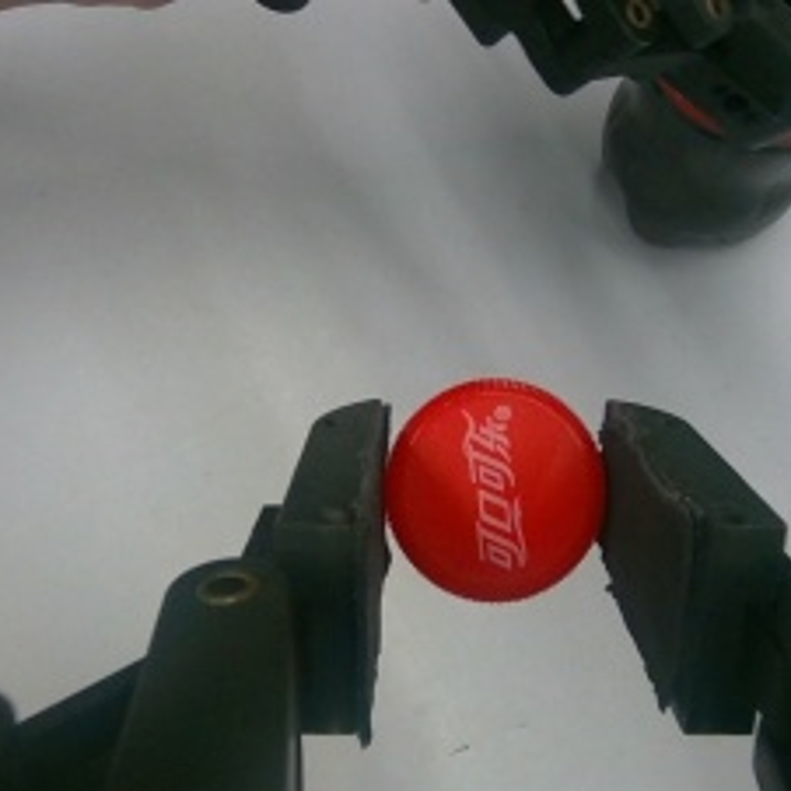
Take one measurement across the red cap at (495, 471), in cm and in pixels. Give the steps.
Real span ≈ 2.9 cm
Edge pixels: (495, 379), (495, 600)
Span in pixels = 600 - 379 = 221 px
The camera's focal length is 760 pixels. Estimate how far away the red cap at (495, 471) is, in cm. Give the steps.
Distance = focal length * real span / span in pixels = 760 * 2.9 / 221 = 10.0 cm
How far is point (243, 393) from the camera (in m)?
0.248
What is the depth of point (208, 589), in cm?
7.2
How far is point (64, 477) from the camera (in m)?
0.245
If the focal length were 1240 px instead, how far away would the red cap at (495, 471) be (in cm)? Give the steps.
Distance = focal length * real span / span in pixels = 1240 * 2.9 / 221 = 16.3 cm
